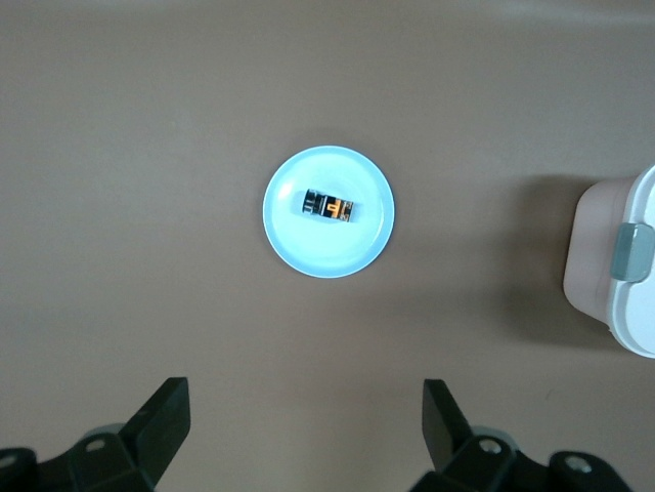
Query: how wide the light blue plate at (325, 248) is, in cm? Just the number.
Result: 18.5
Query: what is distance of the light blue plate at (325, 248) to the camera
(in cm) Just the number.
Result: 58.1
